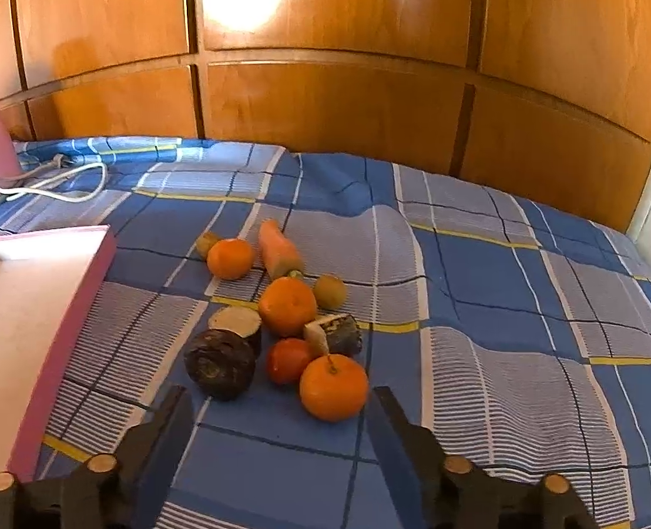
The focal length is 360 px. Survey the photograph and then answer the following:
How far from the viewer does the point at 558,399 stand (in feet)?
0.703

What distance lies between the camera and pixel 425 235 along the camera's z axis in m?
0.370

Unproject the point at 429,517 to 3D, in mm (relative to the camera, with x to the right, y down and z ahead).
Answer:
(24, 52, 61)

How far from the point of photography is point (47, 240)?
28.3cm

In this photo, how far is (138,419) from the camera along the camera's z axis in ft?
0.586

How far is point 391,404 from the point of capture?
100 millimetres

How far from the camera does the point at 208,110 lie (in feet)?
1.630

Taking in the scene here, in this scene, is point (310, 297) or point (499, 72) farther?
point (499, 72)

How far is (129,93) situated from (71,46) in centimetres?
15.3

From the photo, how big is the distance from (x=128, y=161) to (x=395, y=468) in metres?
0.564

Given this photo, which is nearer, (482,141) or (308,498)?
(308,498)

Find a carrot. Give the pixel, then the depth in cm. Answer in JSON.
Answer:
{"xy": [279, 250], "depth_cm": 29.1}

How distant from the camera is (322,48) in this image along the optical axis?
0.427 meters

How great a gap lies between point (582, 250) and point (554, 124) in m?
0.197

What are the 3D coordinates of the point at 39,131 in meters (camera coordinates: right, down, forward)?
(-0.535, -0.276, 0.500)

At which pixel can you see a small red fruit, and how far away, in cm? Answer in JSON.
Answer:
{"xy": [288, 360], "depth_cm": 20.7}

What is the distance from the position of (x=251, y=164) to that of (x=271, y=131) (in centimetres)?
8.7

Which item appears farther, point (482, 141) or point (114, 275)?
point (482, 141)

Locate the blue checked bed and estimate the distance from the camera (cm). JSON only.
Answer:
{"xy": [492, 262], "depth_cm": 34.5}

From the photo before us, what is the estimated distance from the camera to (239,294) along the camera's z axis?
28.2 cm
